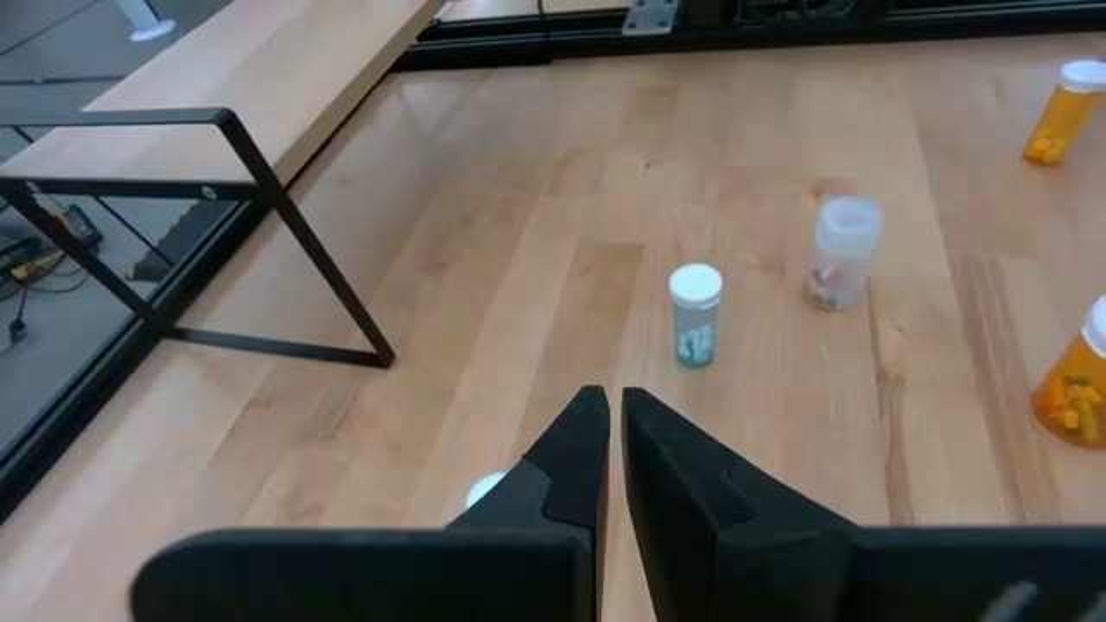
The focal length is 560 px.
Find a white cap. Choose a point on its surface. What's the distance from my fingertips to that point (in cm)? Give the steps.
Where the fingertips would meet: at (608, 415), depth ≈ 11.0 cm
White cap: at (697, 279), depth ≈ 28.4 cm
Ahead = object depth - fingertip depth = 28.4 - 11.0 = 17.4 cm
Right of the fingertips ≈ 6.1 cm
Down from the fingertips ≈ -3.9 cm
Total distance = √(ahead² + right² + down²) = √(17.4² + 6.1² + (-3.9)²) = 18.8 cm
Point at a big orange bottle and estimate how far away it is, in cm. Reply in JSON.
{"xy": [1068, 406], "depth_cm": 25.1}
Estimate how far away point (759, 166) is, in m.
0.427
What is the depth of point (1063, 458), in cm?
25.4
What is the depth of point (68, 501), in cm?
33.9
